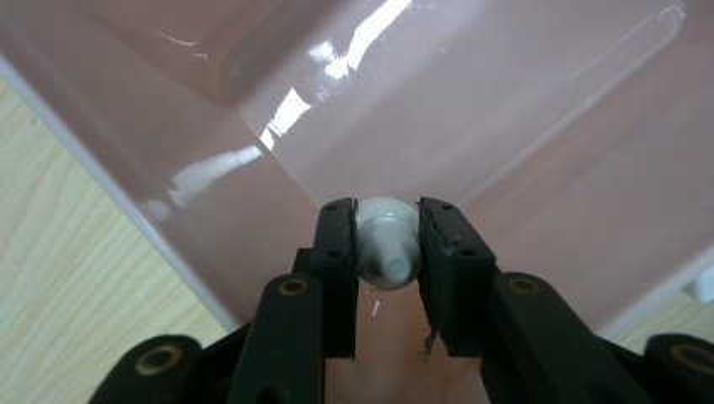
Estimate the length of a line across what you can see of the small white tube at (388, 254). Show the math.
Physical span: about 2.4 cm
Endpoints: (386, 196), (390, 289)
Span in the image = sqrt((390 - 386)^2 + (289 - 196)^2) = 93 px
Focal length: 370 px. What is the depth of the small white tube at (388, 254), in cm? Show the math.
Depth = focal length * physical span / span in the image = 370 * 2.4 / 93 = 9.5 cm
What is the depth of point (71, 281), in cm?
21.2
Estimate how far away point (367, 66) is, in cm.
19.0
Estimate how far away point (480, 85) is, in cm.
18.8
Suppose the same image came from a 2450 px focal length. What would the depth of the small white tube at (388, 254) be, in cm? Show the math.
Depth = focal length * physical span / span in the image = 2450 * 2.4 / 93 = 63.2 cm
